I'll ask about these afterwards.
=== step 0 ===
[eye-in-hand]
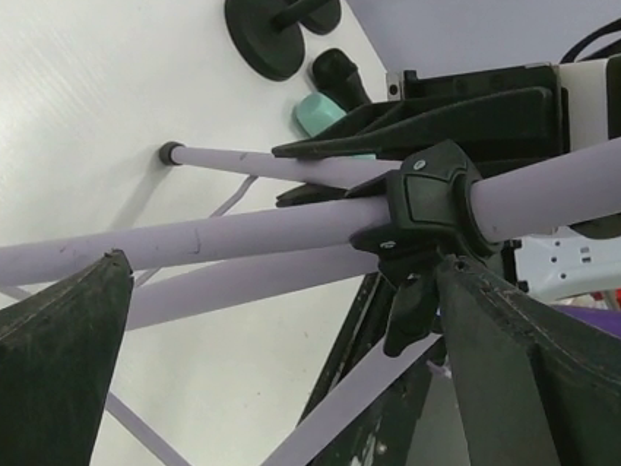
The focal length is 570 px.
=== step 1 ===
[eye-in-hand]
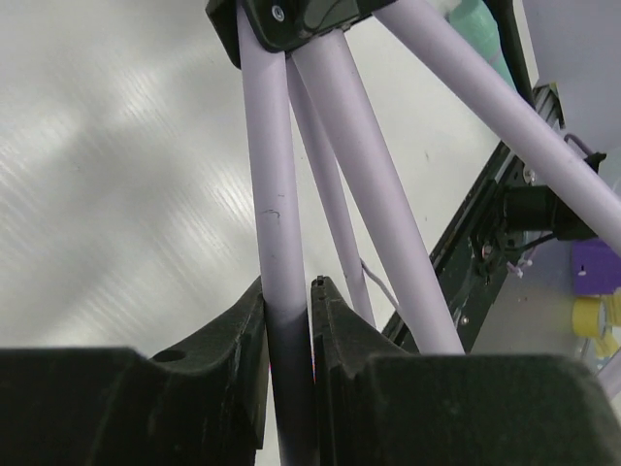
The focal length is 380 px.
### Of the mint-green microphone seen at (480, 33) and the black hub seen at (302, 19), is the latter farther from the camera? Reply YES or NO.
NO

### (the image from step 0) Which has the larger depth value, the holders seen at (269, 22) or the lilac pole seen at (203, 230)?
In terms of distance to the camera, between the holders seen at (269, 22) and the lilac pole seen at (203, 230) the larger belongs to the holders.

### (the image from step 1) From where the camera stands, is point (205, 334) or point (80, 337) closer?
Point (205, 334) and point (80, 337) differ in depth, and the closer of them is point (205, 334).

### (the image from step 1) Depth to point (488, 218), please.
The range from the camera to point (488, 218) is 49.9 cm.

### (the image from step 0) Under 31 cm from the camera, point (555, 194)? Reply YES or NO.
YES

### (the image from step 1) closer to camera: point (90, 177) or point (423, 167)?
Looking at point (90, 177) and point (423, 167), the camera sits closer to point (90, 177).

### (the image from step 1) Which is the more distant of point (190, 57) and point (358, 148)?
Seen from the camera, of point (190, 57) and point (358, 148) the further one is point (190, 57).

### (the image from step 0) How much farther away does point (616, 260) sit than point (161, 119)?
The offset in depth of point (616, 260) relative to point (161, 119) is 7.7 cm.

